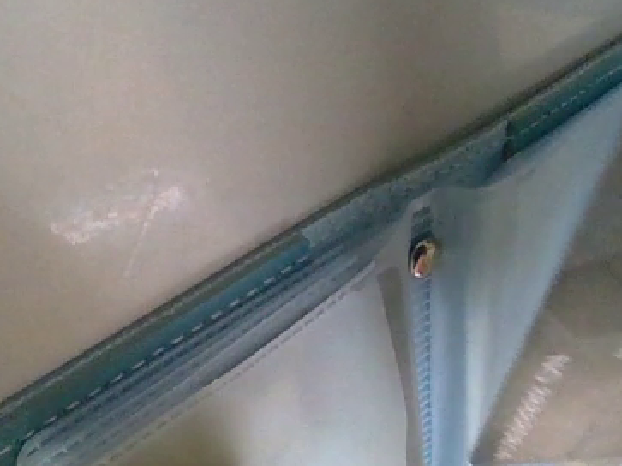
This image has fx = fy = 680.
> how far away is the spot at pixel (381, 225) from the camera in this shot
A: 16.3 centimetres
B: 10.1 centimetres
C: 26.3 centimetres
B
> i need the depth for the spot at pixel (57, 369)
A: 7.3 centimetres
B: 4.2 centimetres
A
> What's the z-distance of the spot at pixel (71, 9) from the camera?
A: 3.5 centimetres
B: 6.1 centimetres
B
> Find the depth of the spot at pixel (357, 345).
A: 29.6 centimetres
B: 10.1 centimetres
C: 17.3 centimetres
B
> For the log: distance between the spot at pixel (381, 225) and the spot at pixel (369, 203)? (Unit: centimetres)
0.4 centimetres
